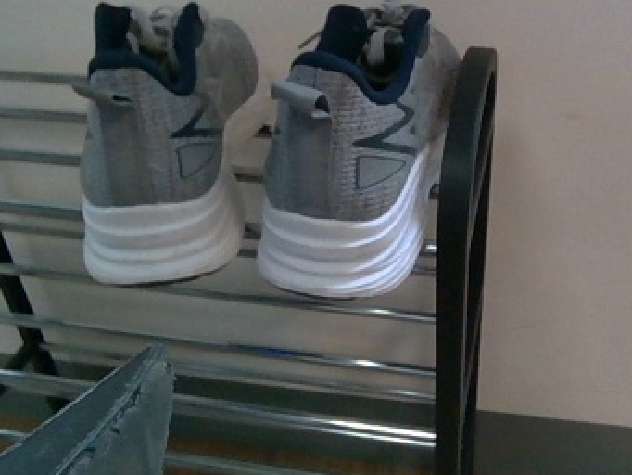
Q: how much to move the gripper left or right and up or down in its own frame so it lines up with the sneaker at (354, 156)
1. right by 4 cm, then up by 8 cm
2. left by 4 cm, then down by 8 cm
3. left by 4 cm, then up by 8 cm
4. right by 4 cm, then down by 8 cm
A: 2
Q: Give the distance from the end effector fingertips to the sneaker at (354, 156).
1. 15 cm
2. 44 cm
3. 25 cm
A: 3
